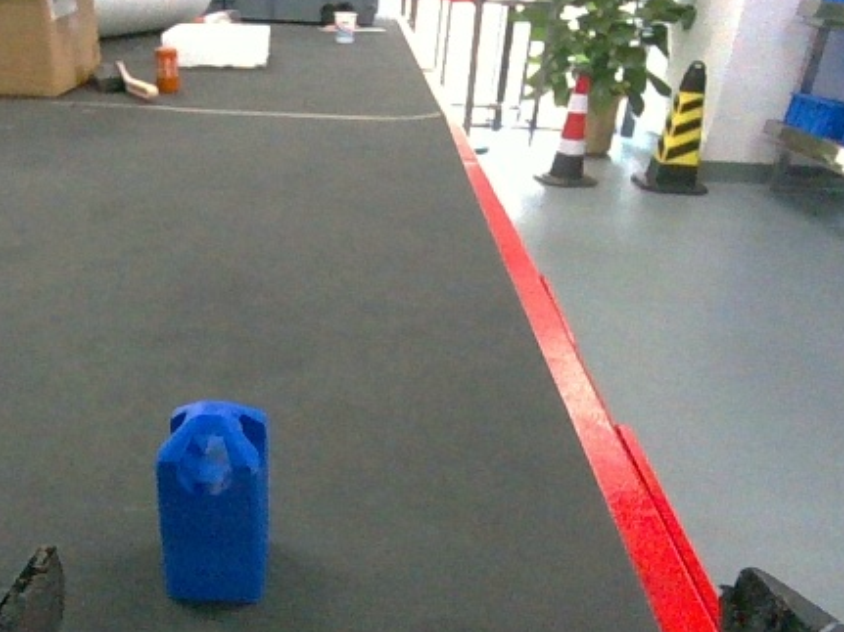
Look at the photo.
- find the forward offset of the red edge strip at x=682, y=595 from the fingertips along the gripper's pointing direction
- 19.8 cm
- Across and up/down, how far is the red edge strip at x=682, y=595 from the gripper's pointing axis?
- Right 16.6 cm; down 21.8 cm
